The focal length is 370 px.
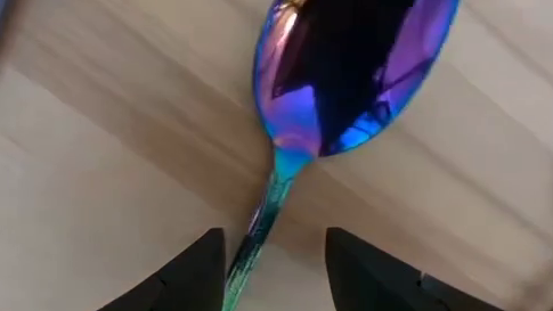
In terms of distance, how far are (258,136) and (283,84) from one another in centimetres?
1.9

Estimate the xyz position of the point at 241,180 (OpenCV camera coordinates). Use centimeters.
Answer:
(-1.0, 0.7, 10.6)

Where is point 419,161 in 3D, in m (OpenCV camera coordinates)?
(0.041, 0.002, 0.112)

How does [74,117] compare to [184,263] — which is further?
[74,117]

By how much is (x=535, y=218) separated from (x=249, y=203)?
87 millimetres

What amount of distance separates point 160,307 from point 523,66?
0.380 ft

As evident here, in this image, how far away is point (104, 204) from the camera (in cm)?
10.2

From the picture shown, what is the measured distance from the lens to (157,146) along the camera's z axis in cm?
10.2

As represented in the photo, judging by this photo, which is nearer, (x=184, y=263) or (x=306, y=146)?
(x=184, y=263)

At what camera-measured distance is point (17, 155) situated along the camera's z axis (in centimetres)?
9.8

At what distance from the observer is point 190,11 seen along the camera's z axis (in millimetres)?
100

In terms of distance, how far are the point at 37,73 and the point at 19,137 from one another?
0.061 feet

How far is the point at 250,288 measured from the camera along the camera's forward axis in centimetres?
10.9

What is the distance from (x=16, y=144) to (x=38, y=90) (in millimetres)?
16

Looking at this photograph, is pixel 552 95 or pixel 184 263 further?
pixel 552 95

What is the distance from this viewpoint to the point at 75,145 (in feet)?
0.327

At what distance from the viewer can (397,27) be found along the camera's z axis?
0.297ft

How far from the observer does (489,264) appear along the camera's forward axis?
0.117m

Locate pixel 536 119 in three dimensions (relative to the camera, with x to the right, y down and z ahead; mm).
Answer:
(75, -10, 114)

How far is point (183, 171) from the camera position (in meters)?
0.104

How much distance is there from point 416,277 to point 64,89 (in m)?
0.099
